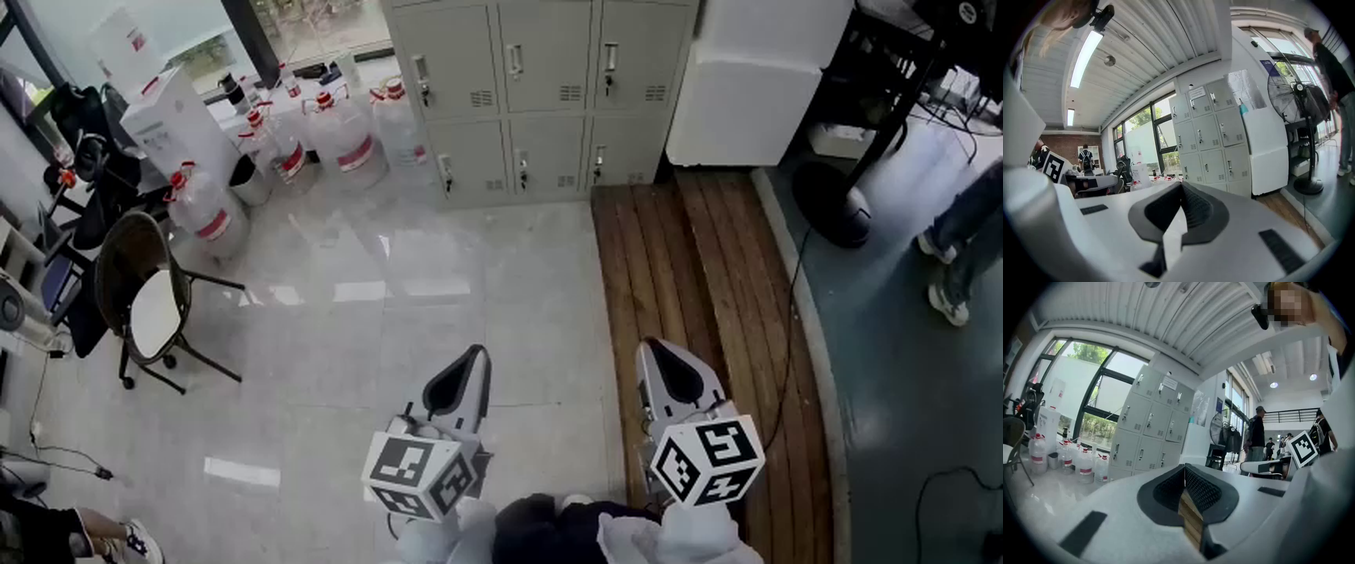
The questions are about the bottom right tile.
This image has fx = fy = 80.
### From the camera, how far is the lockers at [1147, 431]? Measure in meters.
Roughly 0.968 m.

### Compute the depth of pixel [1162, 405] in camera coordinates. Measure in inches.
Around 42.1 in.

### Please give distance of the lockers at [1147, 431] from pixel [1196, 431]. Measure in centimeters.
They're about 70.6 cm apart.

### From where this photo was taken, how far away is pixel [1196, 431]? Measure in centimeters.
Around 126.8 cm.

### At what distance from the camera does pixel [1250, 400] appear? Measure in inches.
178.9 in from the camera.

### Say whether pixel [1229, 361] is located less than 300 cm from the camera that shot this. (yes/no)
yes

